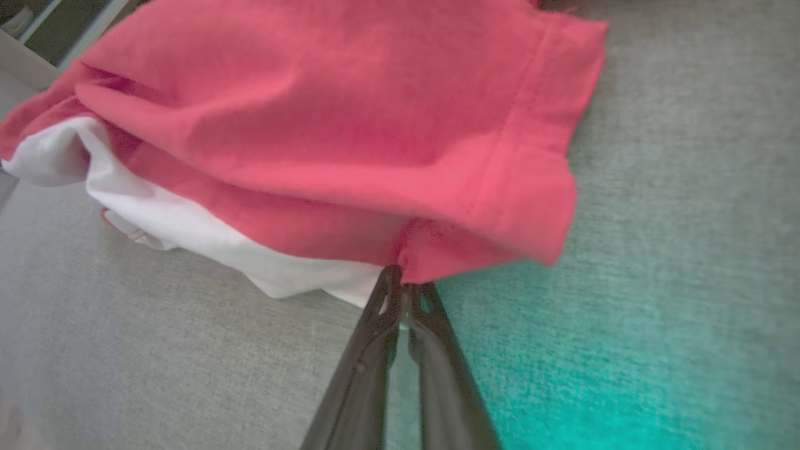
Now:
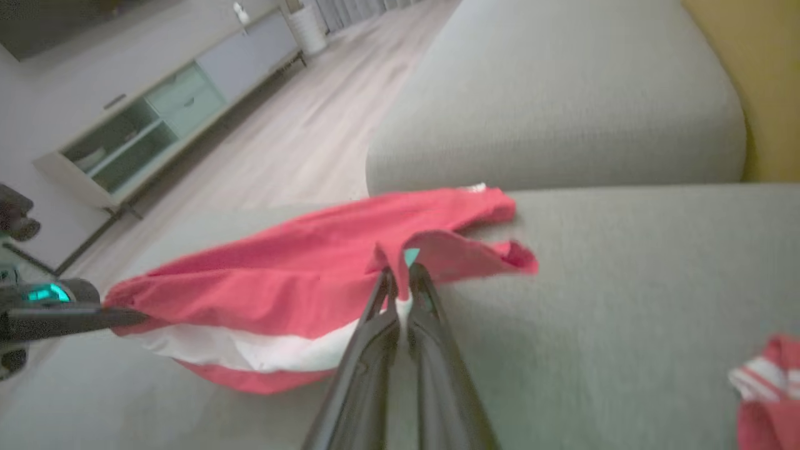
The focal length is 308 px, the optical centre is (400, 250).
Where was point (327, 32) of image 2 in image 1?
out of view
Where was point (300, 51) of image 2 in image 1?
out of view
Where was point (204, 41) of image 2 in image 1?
out of view
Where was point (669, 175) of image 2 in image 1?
out of view
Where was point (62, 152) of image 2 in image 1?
out of view
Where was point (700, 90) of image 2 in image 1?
out of view
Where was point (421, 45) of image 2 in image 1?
out of view
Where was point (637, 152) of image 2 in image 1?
out of view
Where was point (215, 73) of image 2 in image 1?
out of view
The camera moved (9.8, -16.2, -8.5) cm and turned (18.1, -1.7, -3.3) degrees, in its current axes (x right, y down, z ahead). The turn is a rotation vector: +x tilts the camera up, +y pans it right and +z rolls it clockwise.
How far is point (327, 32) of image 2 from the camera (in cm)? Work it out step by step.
Match in image 1: out of view, so can't triangulate
Estimated depth ≈ 355.7 cm
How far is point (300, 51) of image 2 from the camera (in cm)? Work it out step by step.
Match in image 1: out of view, so can't triangulate
Estimated depth ≈ 276.9 cm
